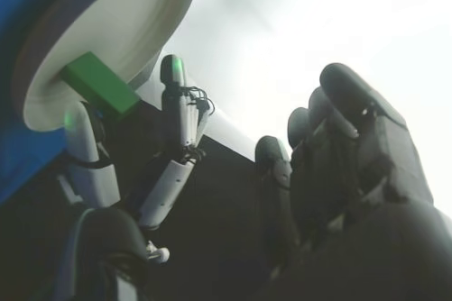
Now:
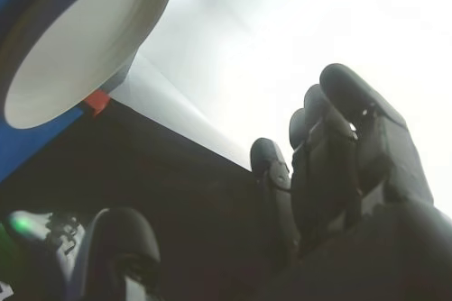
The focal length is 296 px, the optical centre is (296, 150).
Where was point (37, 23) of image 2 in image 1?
[55, 27]
